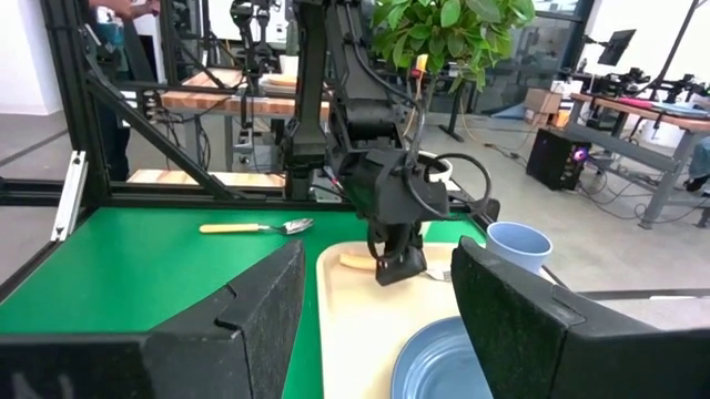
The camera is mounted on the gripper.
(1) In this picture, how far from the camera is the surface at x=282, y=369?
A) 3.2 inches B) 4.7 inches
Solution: A
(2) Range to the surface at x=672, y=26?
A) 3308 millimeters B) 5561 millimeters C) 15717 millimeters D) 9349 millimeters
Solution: A
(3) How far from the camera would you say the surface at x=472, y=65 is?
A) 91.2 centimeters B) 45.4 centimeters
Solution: B
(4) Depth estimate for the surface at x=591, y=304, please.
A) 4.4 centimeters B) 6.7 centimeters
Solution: B
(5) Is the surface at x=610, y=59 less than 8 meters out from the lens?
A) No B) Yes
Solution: B
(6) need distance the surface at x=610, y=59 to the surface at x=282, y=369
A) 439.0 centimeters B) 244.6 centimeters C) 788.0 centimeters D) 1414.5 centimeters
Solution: A
